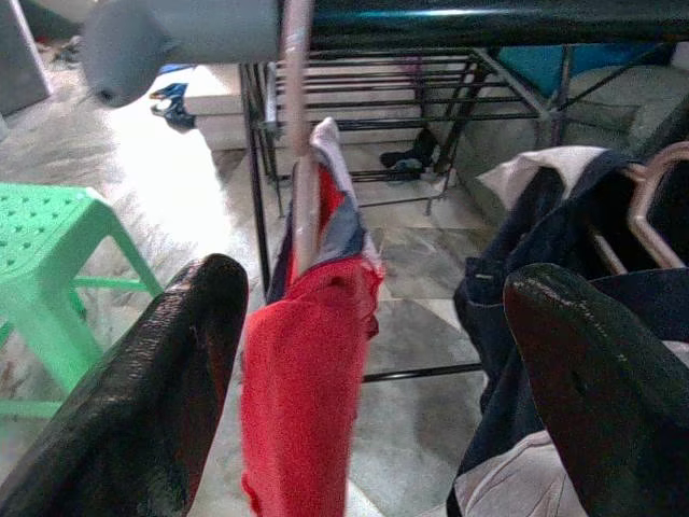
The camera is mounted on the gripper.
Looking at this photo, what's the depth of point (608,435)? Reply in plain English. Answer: Somewhere near 2.7 in.
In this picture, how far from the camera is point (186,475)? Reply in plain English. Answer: The camera is 2.8 in from point (186,475).
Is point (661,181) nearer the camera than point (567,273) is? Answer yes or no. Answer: No.
